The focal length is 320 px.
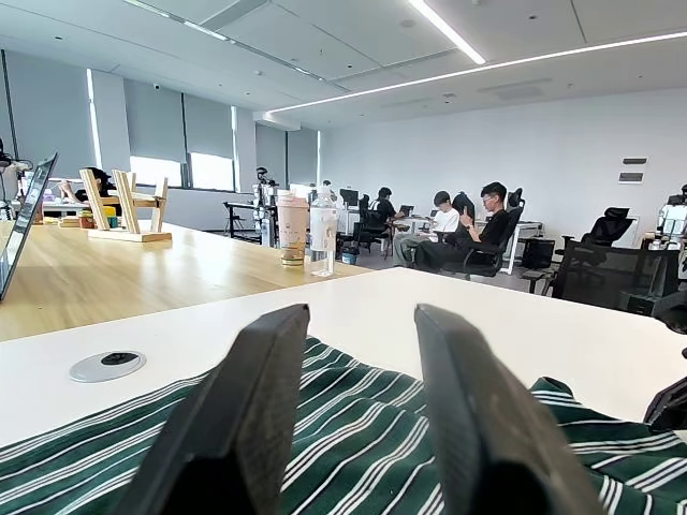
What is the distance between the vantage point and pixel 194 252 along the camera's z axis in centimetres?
85.8

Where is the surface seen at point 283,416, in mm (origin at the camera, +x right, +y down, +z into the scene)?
(-15, 31, 74)

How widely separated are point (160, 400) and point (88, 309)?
28.0 cm

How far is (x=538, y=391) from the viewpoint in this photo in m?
0.291

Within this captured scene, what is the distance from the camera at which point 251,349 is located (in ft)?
0.224

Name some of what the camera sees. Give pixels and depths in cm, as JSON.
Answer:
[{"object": "bottle", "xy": [323, 230], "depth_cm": 76.6}, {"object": "long wooden table", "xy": [106, 268], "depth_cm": 64.4}]

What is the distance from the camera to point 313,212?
2.508 feet

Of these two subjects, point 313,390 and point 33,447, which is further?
point 313,390

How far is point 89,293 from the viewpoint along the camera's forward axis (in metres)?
0.497

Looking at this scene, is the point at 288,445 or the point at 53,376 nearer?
the point at 288,445

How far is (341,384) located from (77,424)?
196 mm

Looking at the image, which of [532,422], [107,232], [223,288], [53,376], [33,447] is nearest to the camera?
[532,422]

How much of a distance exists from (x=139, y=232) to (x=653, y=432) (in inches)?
45.64

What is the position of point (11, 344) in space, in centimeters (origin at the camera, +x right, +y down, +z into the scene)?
(-33.6, 6.4, 31.6)

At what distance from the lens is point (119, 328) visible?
368 mm

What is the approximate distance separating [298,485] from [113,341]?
10.72 inches

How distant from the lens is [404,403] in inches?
10.93

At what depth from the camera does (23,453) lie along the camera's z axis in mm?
195
